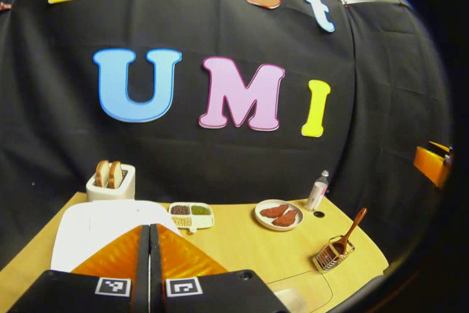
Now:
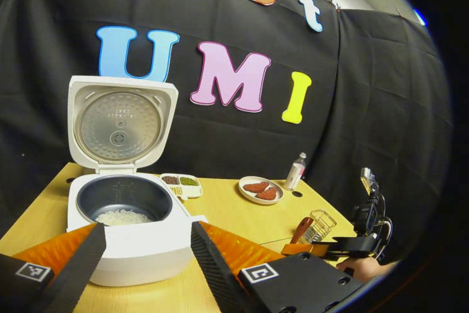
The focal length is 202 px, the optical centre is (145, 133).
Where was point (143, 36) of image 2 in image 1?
[142, 58]
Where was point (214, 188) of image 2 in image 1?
[227, 216]
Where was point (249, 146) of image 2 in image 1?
[267, 167]
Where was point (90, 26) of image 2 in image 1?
[86, 50]
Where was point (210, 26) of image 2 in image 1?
[214, 38]
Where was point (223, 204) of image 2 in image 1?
[236, 234]
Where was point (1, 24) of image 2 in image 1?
out of view
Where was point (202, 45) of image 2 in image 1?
[207, 62]
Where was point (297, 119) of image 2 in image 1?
[318, 132]
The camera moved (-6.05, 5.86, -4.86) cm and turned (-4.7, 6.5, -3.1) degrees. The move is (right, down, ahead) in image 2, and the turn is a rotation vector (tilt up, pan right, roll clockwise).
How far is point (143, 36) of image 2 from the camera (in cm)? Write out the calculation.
Match in image 1: (142, 58)
Lens distortion: too large to triangulate
Depth by eye ~ 70.2 cm
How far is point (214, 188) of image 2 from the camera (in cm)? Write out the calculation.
Match in image 1: (227, 216)
Lens distortion: too large to triangulate
Depth by eye ~ 73.2 cm
